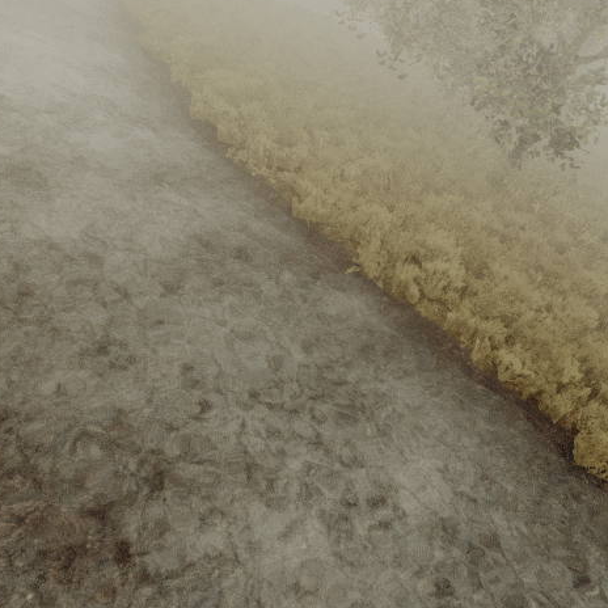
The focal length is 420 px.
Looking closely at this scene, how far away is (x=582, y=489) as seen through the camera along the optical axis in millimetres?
4703

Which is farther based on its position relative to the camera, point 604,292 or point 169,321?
point 604,292

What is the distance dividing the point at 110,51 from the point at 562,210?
41.0ft

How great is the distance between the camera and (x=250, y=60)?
12.2 metres

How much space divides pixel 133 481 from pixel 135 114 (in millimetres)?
7161

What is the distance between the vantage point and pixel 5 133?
6428mm

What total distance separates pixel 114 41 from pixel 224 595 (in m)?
12.7

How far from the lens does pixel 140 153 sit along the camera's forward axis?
7149mm

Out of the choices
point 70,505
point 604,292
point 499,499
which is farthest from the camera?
point 604,292

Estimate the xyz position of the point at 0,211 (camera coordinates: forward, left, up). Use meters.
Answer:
(5.19, 3.56, 1.13)

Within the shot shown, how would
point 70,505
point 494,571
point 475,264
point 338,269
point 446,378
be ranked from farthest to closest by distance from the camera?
1. point 475,264
2. point 338,269
3. point 446,378
4. point 494,571
5. point 70,505

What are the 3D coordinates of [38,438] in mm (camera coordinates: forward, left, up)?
(3554, 2033, -1011)

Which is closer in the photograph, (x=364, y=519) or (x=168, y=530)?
(x=168, y=530)

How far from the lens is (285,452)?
13.4 feet

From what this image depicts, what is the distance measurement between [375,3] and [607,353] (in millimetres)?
16670

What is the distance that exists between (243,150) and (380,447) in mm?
6409

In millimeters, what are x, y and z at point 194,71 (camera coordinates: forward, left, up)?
(10157, 2699, 5819)

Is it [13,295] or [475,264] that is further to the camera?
[475,264]

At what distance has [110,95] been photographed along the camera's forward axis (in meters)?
8.51

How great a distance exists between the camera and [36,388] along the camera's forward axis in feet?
12.6

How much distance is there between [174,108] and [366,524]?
8645 mm

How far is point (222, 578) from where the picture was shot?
10.7ft

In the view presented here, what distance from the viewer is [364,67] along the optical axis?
17895mm
